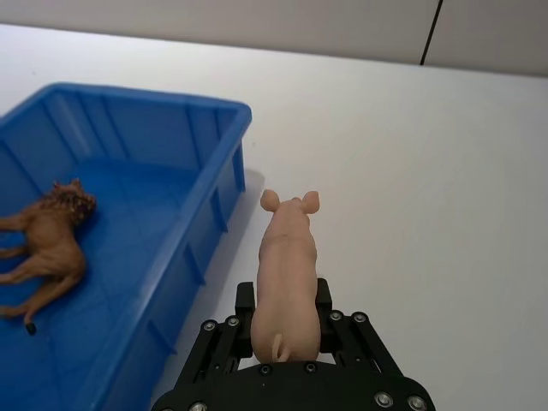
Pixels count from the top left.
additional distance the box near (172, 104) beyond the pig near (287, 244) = 0.102m.
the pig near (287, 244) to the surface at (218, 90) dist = 0.297m.
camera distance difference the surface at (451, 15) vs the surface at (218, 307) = 0.181m.
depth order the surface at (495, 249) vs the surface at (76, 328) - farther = The surface at (495, 249).
